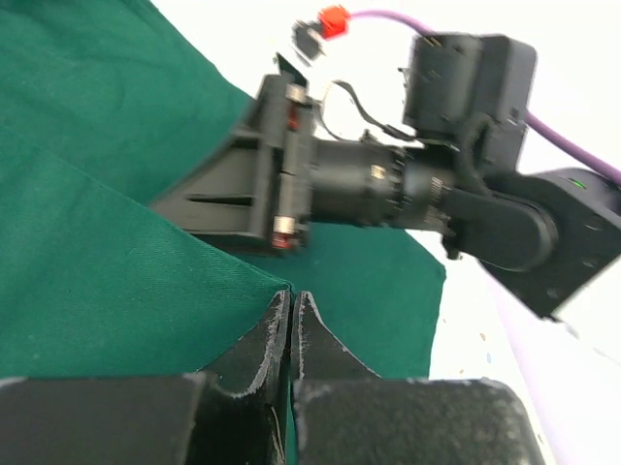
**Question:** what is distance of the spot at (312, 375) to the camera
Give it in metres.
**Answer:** Looks like 0.074 metres.

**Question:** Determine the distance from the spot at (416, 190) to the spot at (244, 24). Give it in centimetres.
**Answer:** 31.2 centimetres or so.

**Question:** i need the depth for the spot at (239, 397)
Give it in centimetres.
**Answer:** It's about 4.1 centimetres away.

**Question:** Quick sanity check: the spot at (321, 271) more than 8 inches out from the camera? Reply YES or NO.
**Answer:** YES

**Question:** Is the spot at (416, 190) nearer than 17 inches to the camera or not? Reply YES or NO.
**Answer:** YES

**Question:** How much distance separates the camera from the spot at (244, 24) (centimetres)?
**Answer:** That's 41.6 centimetres.

